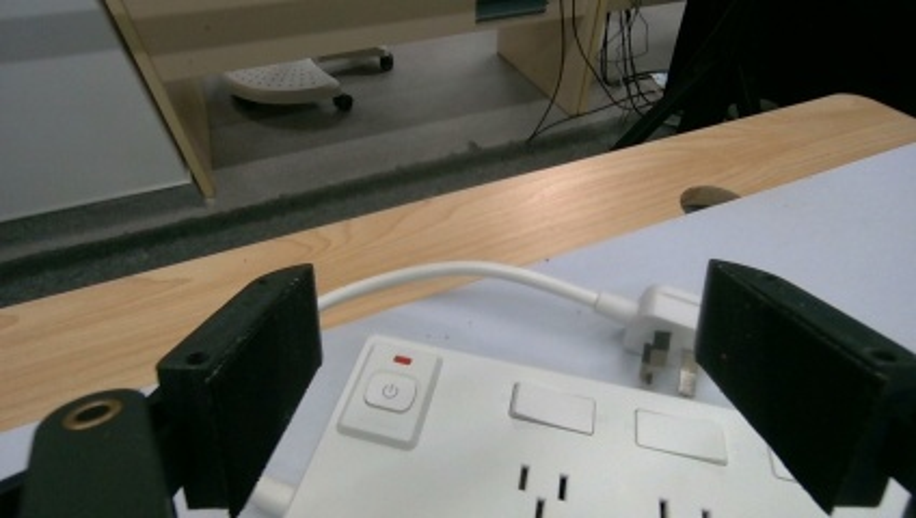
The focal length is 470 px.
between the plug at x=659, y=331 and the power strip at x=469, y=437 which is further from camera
It would be the plug.
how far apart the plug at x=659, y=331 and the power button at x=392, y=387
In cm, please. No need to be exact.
I get 11cm.
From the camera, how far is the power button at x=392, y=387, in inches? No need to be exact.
It's about 7in away.
